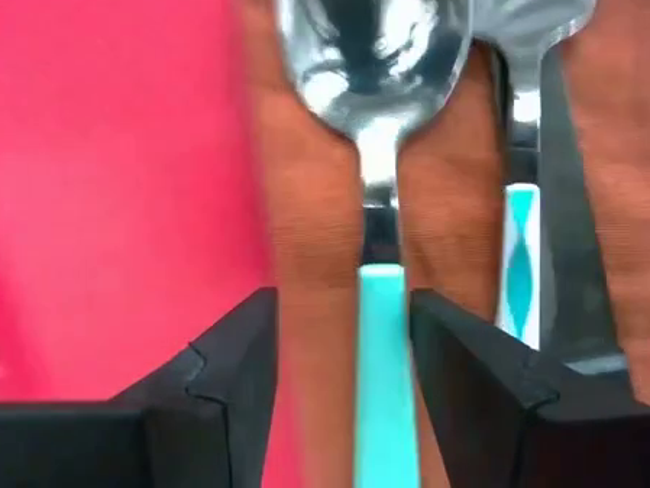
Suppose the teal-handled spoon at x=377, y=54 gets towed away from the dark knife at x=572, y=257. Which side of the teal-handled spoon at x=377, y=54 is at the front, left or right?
left
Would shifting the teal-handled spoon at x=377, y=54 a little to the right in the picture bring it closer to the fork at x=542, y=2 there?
yes
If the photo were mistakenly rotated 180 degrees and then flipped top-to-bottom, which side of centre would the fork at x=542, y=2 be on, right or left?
left
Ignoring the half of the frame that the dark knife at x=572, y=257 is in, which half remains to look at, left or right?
left
